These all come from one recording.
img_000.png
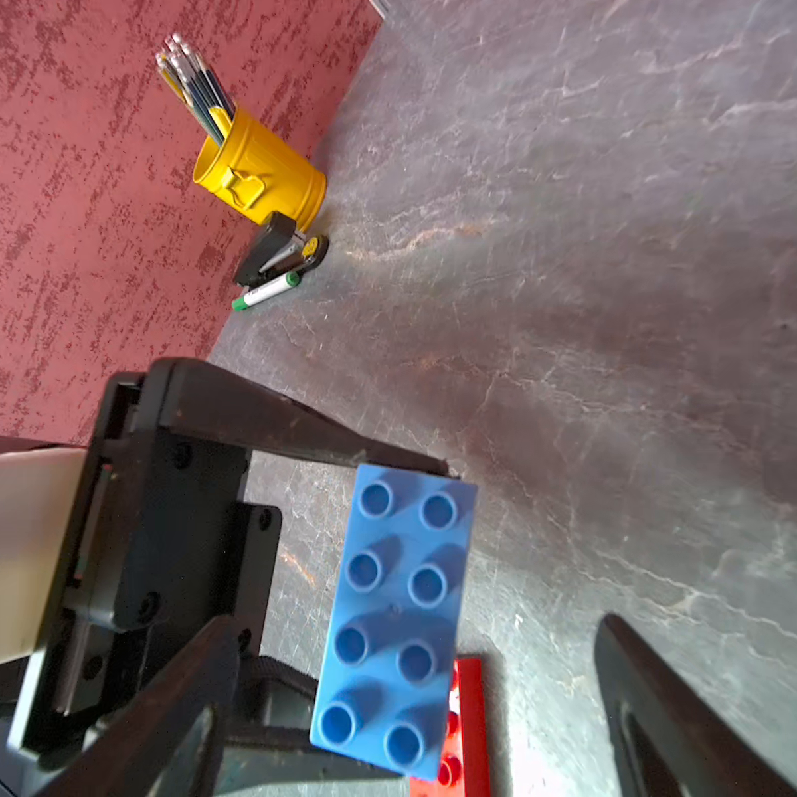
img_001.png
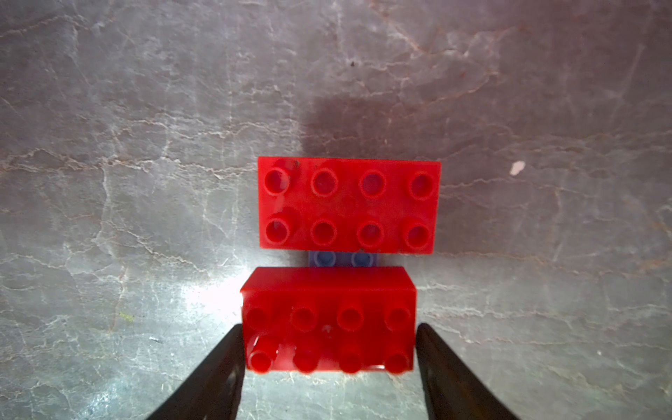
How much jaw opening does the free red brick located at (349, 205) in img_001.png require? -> Around 3.0 centimetres
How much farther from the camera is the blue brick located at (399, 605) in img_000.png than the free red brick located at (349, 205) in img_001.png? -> 2.6 centimetres
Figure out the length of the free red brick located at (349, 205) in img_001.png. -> Around 6.2 centimetres
